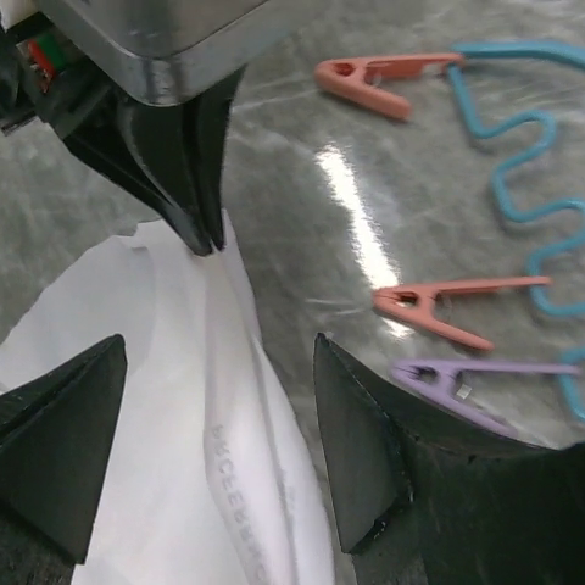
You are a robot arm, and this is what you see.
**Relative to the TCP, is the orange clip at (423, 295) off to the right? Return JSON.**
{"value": true}

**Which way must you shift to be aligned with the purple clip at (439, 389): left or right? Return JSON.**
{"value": "right"}

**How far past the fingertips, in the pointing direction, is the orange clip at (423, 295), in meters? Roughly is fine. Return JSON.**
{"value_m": 0.07}

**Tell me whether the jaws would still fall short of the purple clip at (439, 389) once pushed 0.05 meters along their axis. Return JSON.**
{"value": false}

